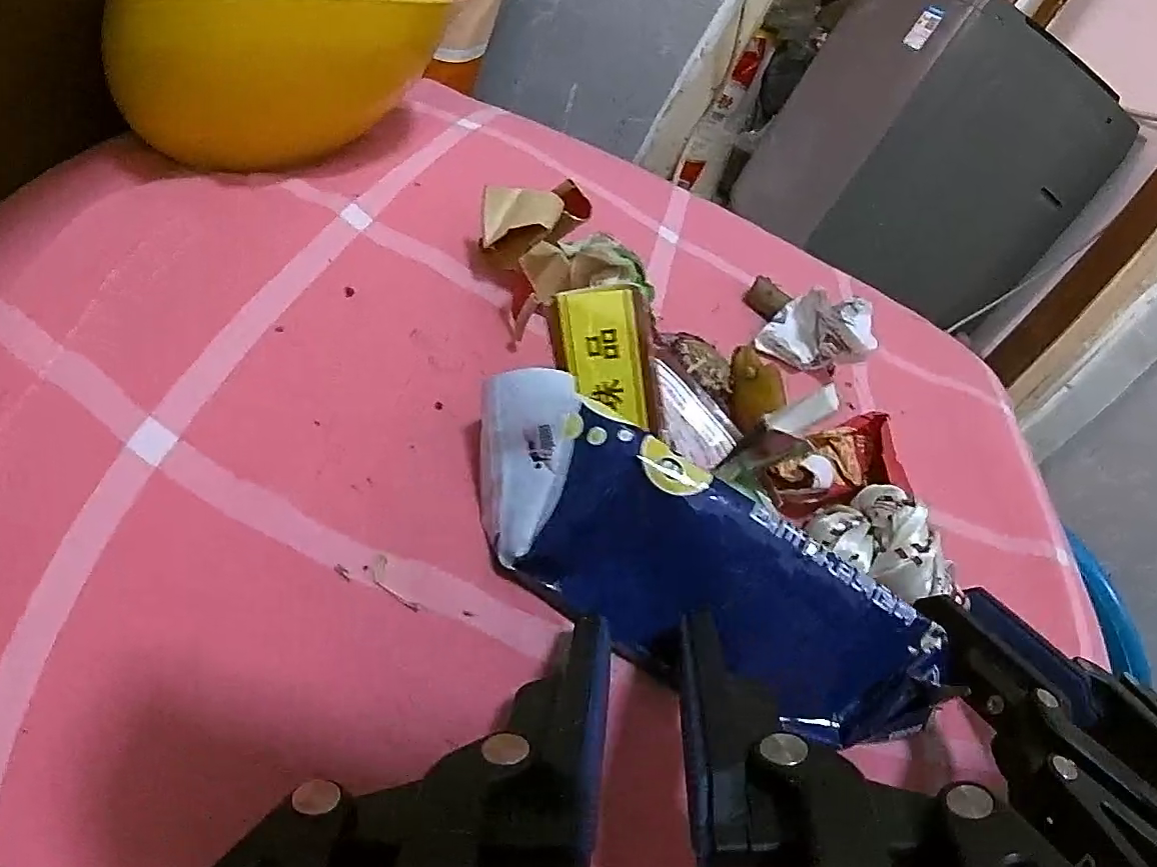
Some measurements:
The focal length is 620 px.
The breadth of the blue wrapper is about 42mm.
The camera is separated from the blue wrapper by 122mm.
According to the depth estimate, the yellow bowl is 117mm from the camera.
